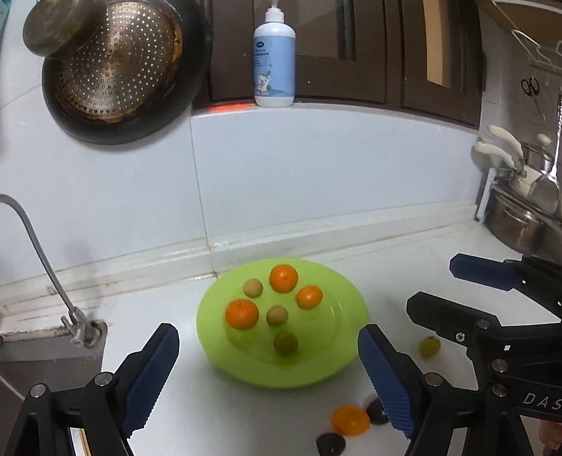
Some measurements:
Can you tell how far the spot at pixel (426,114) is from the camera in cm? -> That's 49.0 cm.
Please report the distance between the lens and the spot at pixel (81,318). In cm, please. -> Somewhere near 27.4 cm.
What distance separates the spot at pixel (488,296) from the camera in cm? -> 34.8 cm or so.
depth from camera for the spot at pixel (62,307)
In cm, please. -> The depth is 32.0 cm.
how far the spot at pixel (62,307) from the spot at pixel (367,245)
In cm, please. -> Best guess: 58.4 cm.
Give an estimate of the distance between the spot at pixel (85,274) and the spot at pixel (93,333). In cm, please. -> Estimated: 10.4 cm.
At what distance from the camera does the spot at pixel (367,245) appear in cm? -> That's 48.4 cm.
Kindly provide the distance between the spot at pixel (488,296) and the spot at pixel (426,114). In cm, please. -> It's about 40.7 cm.
